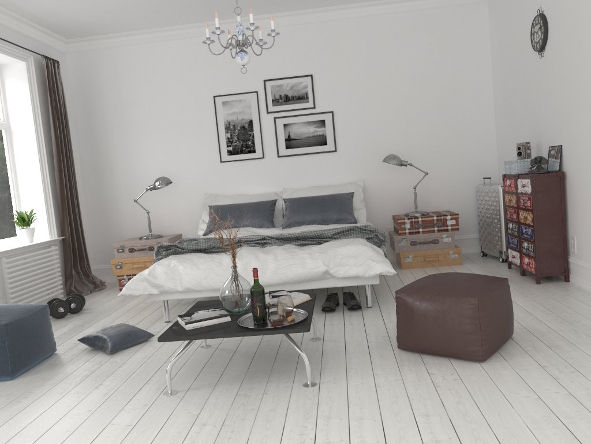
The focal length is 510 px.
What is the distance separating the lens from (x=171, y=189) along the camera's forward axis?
6.39 meters

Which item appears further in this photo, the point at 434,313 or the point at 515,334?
the point at 515,334

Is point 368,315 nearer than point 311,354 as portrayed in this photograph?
No

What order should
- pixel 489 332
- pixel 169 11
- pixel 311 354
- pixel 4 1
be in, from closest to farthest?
pixel 489 332 → pixel 311 354 → pixel 4 1 → pixel 169 11

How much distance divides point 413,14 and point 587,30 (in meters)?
2.60

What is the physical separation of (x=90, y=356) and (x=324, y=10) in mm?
4538

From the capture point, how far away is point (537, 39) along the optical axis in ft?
14.9

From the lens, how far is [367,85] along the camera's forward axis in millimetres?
6085

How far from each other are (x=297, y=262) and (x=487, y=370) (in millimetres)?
1703

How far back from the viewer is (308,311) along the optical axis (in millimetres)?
2956

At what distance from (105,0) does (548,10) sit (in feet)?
13.6

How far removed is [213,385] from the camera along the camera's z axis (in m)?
2.82

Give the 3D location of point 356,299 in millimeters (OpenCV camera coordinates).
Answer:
(488, 618, 4105)

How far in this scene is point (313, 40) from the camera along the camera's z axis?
609 centimetres

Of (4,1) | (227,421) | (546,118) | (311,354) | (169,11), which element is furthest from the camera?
(169,11)

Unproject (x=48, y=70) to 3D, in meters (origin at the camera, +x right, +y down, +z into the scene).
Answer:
(-2.77, -1.70, 5.73)

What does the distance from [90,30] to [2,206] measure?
225cm

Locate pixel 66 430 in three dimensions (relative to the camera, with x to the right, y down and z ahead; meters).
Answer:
(-1.09, 0.99, 2.43)

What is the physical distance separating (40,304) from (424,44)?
487 cm

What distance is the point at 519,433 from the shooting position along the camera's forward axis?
79.9 inches

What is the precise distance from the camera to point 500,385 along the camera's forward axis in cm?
248

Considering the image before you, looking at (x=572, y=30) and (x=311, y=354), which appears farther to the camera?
(x=572, y=30)

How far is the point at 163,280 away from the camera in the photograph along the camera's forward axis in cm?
407
